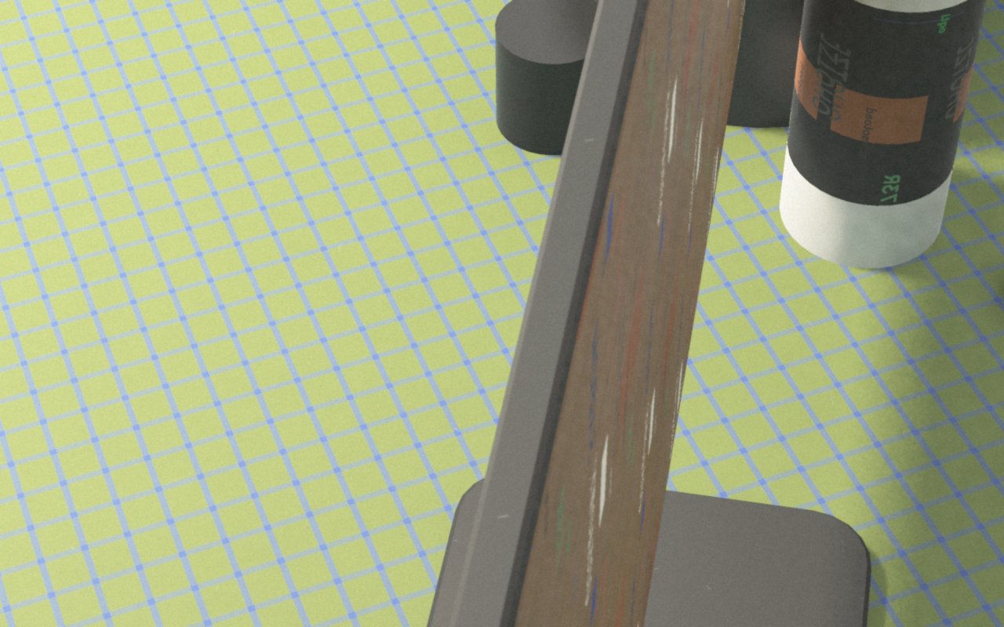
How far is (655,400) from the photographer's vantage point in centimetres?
60.5

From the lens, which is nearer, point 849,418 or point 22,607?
point 22,607

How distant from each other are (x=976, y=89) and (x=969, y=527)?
276 millimetres

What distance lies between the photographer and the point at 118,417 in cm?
93.1

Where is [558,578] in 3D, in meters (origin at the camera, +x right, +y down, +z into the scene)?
(0.010, 0.045, 0.367)

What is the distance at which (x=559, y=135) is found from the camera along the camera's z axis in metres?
1.03

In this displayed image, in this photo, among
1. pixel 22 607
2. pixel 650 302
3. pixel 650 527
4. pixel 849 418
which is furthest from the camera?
pixel 849 418

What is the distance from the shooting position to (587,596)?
44.1cm

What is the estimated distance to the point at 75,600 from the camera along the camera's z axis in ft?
2.84

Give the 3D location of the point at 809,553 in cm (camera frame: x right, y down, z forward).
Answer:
(12.4, 9.7, 86.6)

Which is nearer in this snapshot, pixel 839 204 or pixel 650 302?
pixel 650 302

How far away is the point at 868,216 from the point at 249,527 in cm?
30.9

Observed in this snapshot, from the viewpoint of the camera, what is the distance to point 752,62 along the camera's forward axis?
102.4cm

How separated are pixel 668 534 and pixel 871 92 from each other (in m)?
0.21

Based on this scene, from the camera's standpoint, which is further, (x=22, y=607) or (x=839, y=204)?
(x=839, y=204)

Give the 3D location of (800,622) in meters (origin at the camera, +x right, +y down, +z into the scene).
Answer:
(0.117, 0.121, 0.844)

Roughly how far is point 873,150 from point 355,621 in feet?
0.99

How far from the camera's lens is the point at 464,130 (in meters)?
1.05

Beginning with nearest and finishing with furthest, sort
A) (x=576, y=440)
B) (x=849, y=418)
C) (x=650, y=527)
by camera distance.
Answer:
(x=576, y=440)
(x=650, y=527)
(x=849, y=418)

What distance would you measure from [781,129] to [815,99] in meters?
0.12

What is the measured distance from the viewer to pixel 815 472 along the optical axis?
0.91 m

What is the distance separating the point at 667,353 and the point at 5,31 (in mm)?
579

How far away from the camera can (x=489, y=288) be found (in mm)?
982
